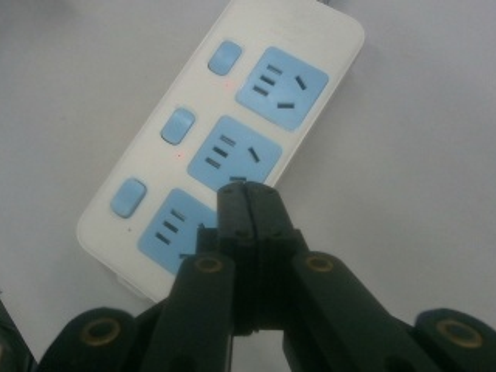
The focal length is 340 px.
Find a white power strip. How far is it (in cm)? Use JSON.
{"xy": [220, 135], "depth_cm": 16.1}
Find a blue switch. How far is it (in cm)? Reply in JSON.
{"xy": [228, 53], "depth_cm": 16.8}
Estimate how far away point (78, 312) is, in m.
0.183
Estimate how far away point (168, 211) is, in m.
0.157
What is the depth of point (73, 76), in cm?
20.8
